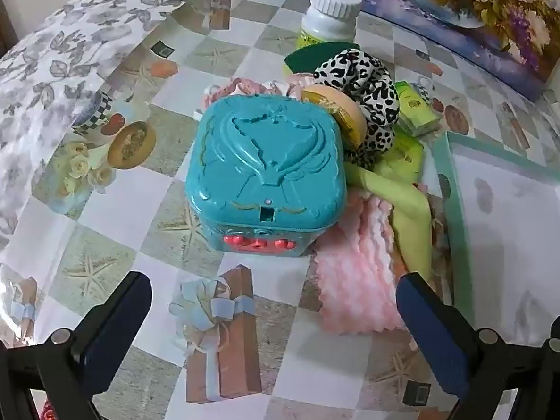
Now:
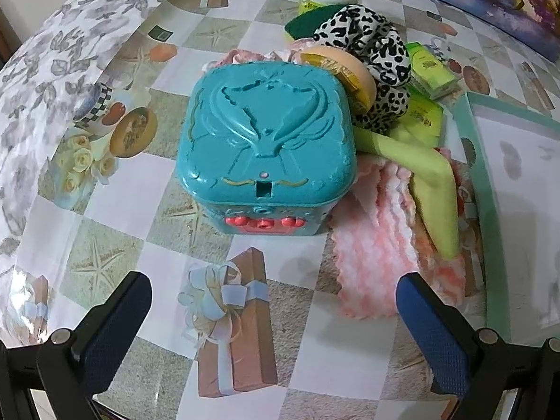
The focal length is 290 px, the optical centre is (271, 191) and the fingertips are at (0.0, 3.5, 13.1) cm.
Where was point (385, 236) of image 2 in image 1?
[364, 261]
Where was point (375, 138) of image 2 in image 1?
[362, 172]
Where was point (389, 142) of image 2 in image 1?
[374, 177]
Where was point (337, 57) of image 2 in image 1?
[335, 98]
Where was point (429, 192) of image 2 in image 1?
[407, 224]
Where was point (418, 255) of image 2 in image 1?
[395, 278]
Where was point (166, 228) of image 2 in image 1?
[160, 241]
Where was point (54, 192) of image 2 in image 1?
[48, 195]
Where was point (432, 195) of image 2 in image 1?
[410, 226]
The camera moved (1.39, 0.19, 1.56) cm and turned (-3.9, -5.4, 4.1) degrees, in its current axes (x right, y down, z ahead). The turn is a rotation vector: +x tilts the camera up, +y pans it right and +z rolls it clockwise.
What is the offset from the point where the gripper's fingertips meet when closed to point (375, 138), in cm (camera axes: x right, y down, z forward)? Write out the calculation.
Same point in image 1: (362, 172)
Lens distortion: too large to triangulate
Depth ≈ 15.3 cm
Right of the camera ≈ 5.8 cm
Down from the camera ≈ -3.0 cm
Offset = (right, down, depth) - fingertips = (5.8, -3.0, 15.3) - (0.0, 3.5, 13.1) = (5.8, -6.5, 2.2) cm
Would the fingertips close on that exact spot? no
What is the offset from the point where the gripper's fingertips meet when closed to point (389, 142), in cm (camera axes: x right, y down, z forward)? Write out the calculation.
Same point in image 1: (374, 177)
Lens distortion: too large to triangulate
Depth ≈ 14.8 cm
Right of the camera ≈ 6.4 cm
Down from the camera ≈ -2.7 cm
Offset = (right, down, depth) - fingertips = (6.4, -2.7, 14.8) - (0.0, 3.5, 13.1) = (6.4, -6.2, 1.7) cm
Would the fingertips close on that exact spot? no
